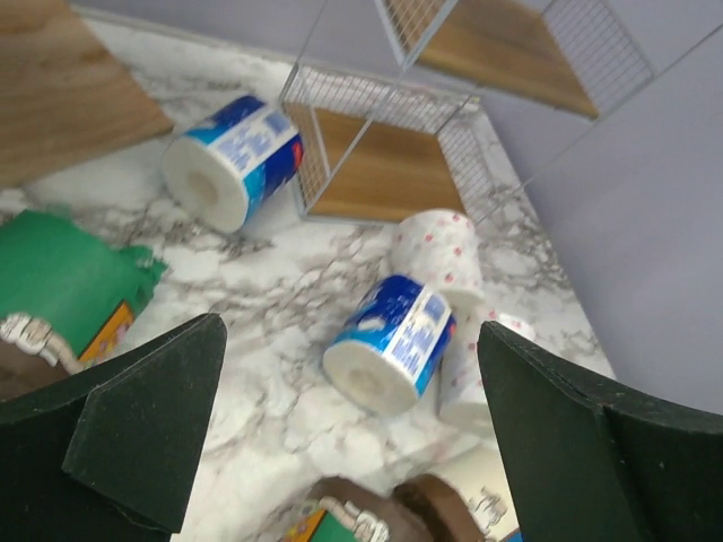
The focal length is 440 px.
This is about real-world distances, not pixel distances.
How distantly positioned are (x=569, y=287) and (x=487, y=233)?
0.648 ft

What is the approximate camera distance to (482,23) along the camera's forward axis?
0.49 metres

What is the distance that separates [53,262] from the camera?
0.31m

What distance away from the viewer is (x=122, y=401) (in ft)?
0.27

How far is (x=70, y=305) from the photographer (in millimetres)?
305

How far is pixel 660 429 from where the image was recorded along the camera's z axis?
6.6cm

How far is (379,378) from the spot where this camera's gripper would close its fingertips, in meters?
0.29

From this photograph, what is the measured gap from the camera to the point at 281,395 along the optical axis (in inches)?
17.80

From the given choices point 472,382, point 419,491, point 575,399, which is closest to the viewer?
point 575,399

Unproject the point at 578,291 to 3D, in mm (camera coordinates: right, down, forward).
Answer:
(402, 29, 826)

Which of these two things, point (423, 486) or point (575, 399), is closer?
point (575, 399)

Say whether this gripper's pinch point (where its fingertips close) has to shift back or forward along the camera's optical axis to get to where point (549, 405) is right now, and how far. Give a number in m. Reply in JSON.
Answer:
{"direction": "back", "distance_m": 0.050}

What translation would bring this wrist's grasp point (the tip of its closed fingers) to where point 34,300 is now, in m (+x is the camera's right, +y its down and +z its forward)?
(-0.213, -0.002, 0.142)

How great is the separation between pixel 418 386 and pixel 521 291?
0.38 metres

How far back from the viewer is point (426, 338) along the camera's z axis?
443 millimetres

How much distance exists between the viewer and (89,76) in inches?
19.29

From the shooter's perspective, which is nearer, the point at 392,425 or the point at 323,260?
the point at 392,425

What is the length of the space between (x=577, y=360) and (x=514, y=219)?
270mm

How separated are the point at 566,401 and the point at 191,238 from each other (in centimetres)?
45.5

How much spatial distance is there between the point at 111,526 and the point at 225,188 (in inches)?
15.44

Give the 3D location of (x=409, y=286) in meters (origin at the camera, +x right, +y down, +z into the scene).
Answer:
(0.048, 0.010, 0.470)

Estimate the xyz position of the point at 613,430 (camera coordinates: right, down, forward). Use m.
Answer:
(0.044, 0.027, 0.077)

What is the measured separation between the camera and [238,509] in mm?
386

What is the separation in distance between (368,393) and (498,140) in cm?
66.9

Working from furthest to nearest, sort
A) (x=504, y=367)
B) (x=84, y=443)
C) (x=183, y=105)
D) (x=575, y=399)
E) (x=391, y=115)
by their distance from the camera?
(x=391, y=115)
(x=183, y=105)
(x=504, y=367)
(x=575, y=399)
(x=84, y=443)

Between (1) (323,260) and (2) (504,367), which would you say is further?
(1) (323,260)

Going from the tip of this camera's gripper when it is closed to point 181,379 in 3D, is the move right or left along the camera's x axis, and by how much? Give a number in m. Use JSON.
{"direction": "left", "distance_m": 0.039}
